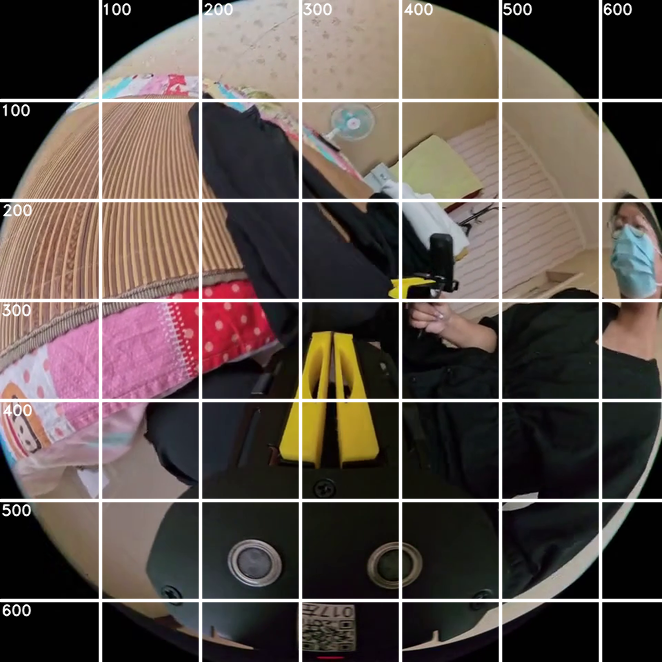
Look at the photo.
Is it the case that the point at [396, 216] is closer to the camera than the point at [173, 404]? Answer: no
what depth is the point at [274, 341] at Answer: 27.6 cm
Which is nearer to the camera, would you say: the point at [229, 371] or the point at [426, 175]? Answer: the point at [229, 371]
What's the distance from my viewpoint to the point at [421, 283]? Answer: 29.2 cm
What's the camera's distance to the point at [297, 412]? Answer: 7.4 cm
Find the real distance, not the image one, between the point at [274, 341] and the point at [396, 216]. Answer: 69.9 cm
